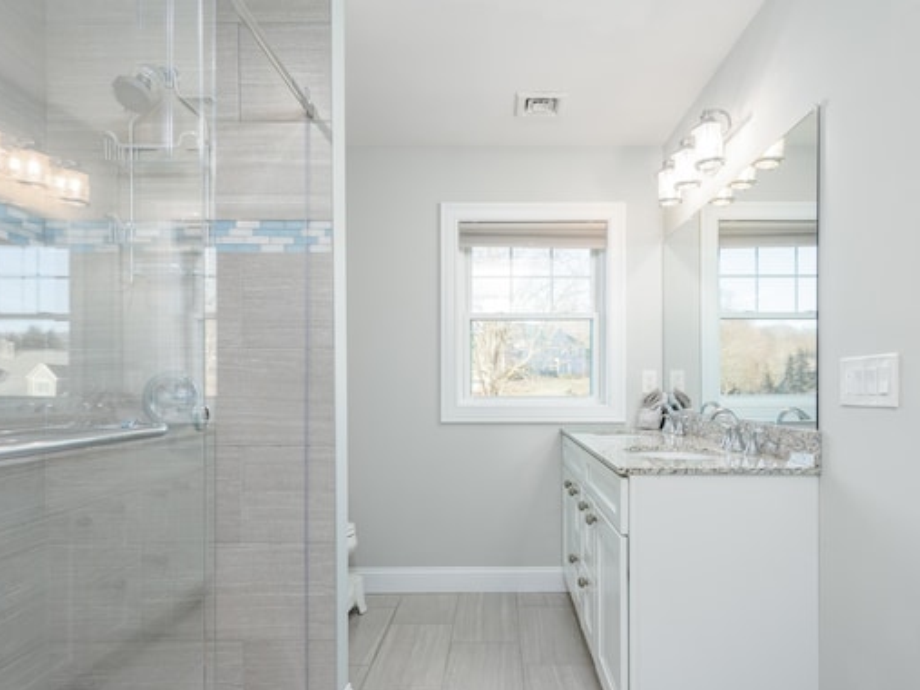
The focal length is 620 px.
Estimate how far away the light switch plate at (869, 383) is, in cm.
153.8
